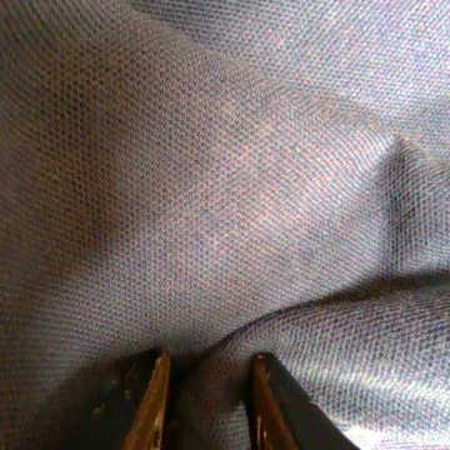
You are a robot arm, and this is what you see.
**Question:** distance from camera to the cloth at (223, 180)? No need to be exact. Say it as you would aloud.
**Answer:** eighty-three millimetres

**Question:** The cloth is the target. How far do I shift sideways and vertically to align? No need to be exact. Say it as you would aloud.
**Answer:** right by three millimetres / up by forty-four millimetres

